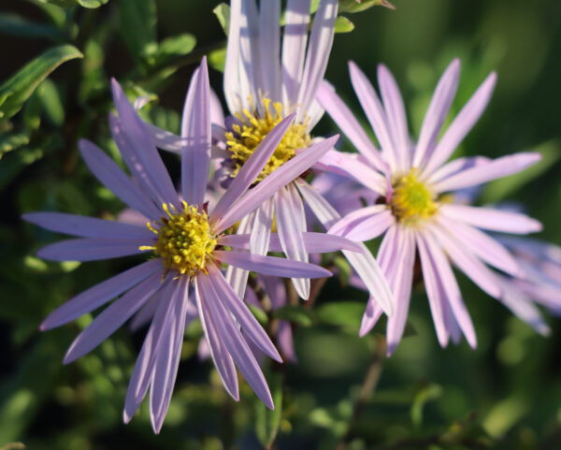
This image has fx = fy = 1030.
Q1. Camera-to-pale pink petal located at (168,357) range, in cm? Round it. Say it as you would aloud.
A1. Ten centimetres.

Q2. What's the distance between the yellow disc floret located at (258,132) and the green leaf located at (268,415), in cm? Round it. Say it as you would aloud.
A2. Three centimetres.

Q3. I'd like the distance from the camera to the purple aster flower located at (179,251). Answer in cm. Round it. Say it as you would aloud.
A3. Eleven centimetres.

